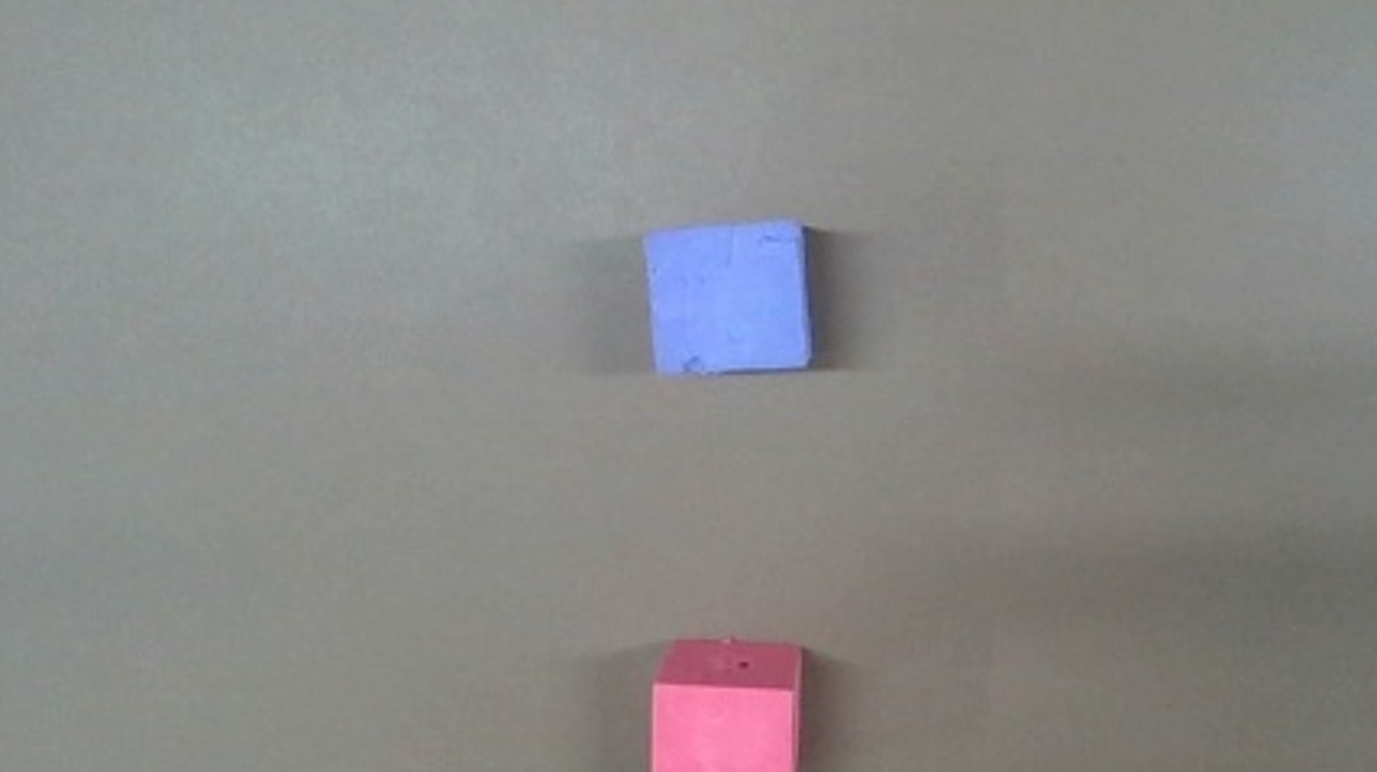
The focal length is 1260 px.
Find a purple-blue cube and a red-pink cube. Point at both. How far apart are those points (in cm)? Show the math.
Purple-blue cube: pixel (728, 298), depth ~ 50.3 cm
Red-pink cube: pixel (728, 731), depth ~ 53.2 cm
Offset in the image plane ~ 18.1 cm
Depth offset = 53.2 - 50.3 = 2.9 cm
Total distance = sqrt(offset in the image plane**2 + depth offset**2) = sqrt(18.1**2 + 2.9**2) = 18.3 cm
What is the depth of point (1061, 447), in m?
0.568
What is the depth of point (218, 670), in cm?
59.2
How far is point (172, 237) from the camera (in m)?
0.562
